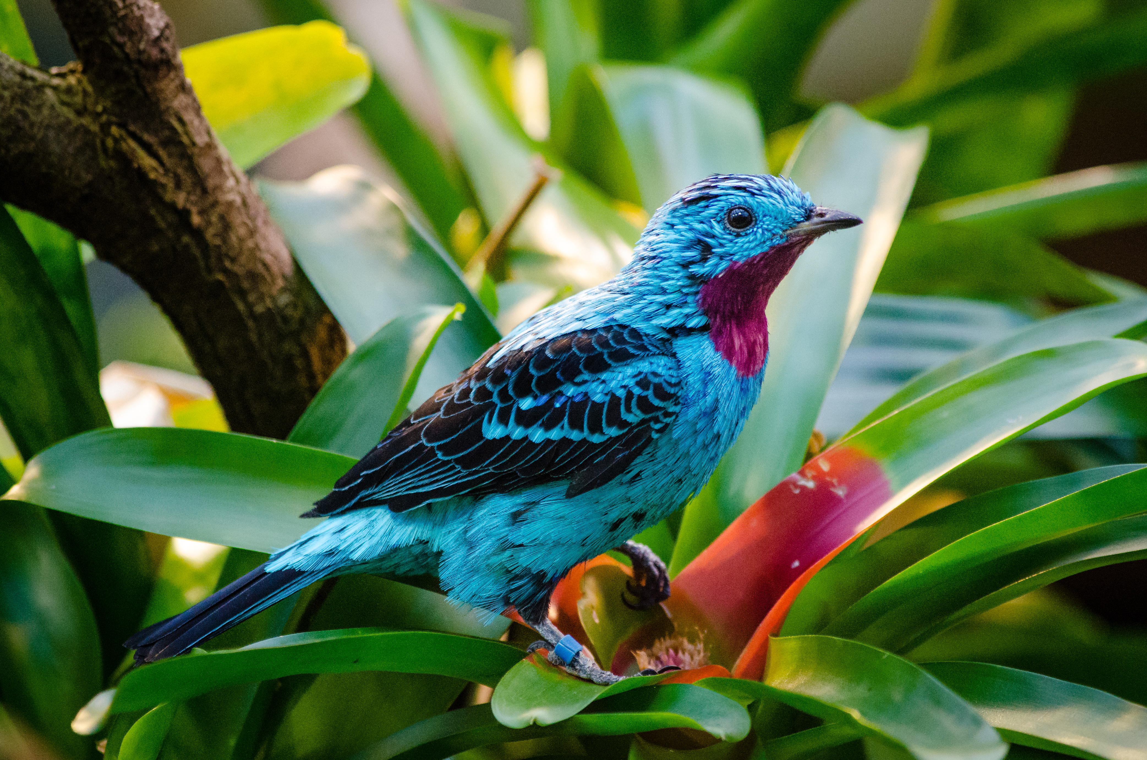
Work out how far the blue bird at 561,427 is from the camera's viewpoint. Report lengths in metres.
0.221m.
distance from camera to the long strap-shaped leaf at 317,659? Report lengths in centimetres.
19.7cm.
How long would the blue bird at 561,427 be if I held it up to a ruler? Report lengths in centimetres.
18.3cm.
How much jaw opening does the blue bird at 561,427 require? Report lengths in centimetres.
6.5cm.
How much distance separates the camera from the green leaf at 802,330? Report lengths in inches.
10.9in.
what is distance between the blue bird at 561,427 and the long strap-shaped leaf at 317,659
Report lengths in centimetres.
6.8cm.
